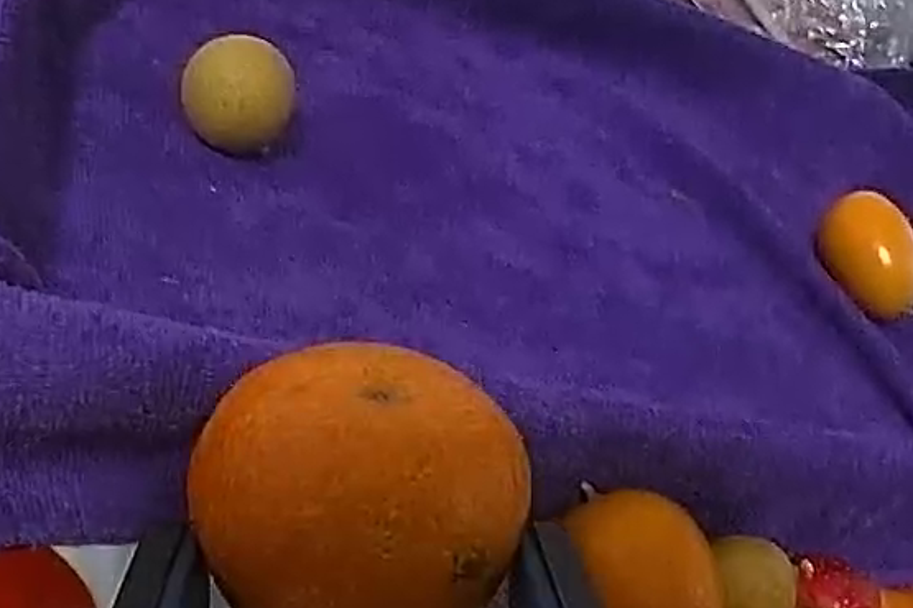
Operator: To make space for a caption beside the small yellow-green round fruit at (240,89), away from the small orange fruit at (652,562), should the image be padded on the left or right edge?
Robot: left
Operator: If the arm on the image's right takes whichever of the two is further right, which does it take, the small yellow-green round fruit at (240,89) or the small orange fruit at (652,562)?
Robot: the small orange fruit
